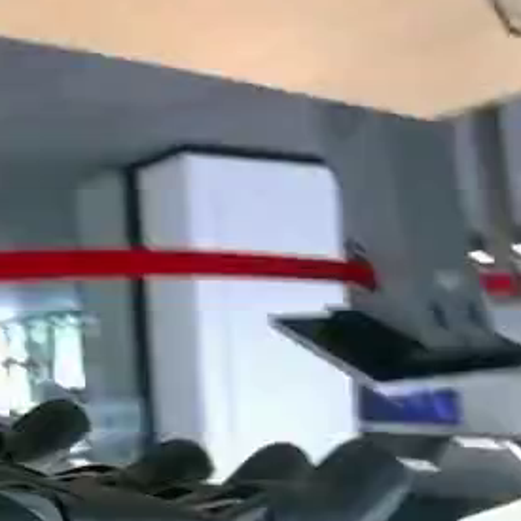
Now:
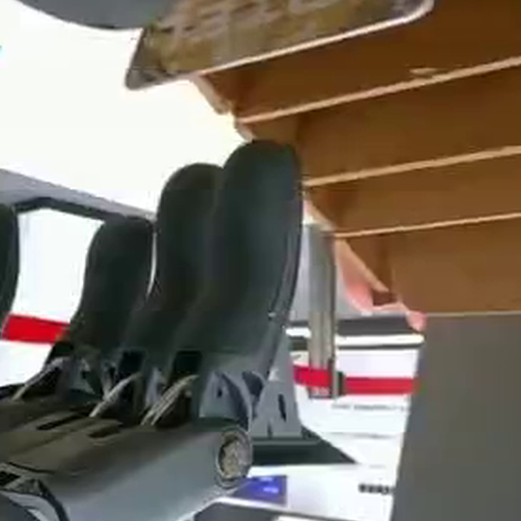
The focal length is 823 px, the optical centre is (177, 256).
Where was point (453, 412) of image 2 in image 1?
out of view
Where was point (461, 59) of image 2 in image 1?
out of view
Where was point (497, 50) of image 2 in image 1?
out of view
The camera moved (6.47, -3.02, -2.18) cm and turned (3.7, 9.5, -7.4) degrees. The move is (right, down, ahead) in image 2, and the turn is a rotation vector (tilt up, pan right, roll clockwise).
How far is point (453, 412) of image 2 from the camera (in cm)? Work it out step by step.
Same point in image 1: out of view, so can't triangulate
Depth ≈ 30.8 cm
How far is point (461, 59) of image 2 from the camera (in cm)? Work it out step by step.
Same point in image 1: out of view, so can't triangulate
Depth ≈ 16.5 cm
